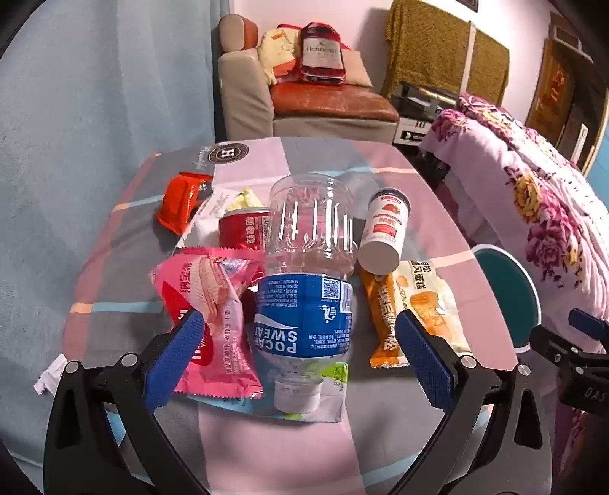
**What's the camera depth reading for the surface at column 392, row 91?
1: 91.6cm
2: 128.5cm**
2

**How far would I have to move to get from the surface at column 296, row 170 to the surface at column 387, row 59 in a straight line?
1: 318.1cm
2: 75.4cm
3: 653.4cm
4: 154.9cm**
4

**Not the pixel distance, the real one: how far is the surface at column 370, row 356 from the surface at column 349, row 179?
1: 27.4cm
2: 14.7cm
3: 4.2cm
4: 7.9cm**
1

